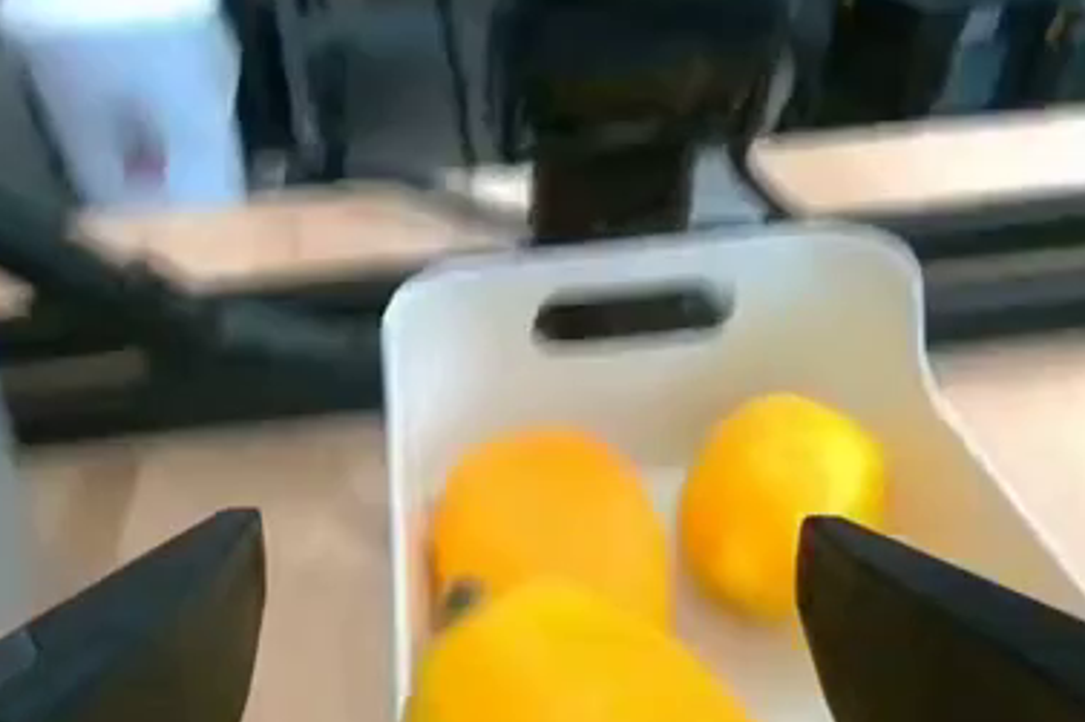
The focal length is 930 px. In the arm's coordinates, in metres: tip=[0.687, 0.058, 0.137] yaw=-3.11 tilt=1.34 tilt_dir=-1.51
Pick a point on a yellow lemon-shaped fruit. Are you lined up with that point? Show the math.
Yellow lemon-shaped fruit: pixel (787, 467)
Going straight down, the gripper lands at: (552, 660)
Error right in the image ≈ 0.061 m
Error up in the image ≈ 0.094 m
Image right, in the arm's axes = (cos(yaw), sin(yaw)) = (cos(-3.11), sin(-3.11)) = (-1.000, -0.032)
Image up, in the arm's axes = (-sin(yaw), cos(yaw)) = (0.032, -1.000)
Move = error right × image right + error up × image up = 0.061 × (-1.000, -0.032) + 0.094 × (0.032, -1.000) = (-0.058, -0.096) m
Target = tip + move = (0.687, 0.058) + (-0.058, -0.096) = (0.629, -0.038) m
Length of the move = √((-0.058)² + (-0.096)²) = 0.112 m
Lined up (within 0.02 m)? 0.112 ≥ 0.02, so no
